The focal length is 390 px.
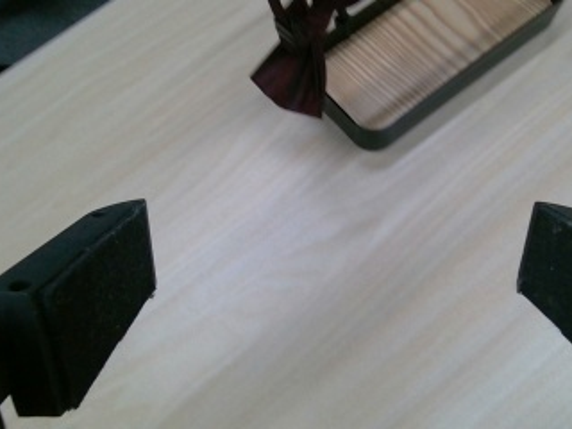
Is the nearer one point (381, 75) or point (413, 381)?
point (413, 381)

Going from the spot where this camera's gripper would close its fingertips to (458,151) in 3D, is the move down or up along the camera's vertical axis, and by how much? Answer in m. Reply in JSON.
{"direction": "up", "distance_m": 0.049}

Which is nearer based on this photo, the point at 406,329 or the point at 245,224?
the point at 406,329

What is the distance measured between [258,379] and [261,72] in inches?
8.06

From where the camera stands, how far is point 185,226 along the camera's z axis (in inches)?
11.87

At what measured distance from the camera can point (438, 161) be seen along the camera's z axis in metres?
0.277

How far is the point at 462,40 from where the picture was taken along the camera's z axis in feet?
0.977

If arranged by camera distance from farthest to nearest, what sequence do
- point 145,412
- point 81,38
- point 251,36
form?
point 81,38 > point 251,36 > point 145,412

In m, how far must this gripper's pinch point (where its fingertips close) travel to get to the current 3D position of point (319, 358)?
0.165

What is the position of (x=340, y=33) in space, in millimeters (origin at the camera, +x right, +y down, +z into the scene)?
(44, -146, 310)

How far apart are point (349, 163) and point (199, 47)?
7.42 inches

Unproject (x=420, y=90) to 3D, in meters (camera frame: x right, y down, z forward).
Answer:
(0.103, -0.095, 0.289)

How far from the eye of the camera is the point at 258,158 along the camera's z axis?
0.309m

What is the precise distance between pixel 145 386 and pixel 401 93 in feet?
0.912

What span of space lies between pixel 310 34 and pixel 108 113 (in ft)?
0.707

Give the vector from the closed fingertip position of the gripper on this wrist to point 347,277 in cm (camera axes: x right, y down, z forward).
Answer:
(2.5, 4.1, 15.1)

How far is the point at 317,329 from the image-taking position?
0.255 meters

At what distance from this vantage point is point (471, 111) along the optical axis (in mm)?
286

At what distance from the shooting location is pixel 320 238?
276 millimetres

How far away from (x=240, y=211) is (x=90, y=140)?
0.162 m

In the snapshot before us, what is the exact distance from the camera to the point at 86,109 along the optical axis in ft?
1.198

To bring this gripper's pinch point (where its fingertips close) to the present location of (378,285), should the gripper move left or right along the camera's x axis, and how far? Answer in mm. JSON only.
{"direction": "right", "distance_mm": 45}

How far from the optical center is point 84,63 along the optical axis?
1.274ft

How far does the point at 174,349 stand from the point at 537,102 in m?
0.317

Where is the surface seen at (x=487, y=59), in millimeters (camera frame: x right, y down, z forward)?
(148, -114, 275)

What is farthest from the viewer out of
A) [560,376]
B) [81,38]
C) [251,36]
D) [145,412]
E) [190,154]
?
[81,38]

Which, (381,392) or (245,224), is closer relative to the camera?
(381,392)
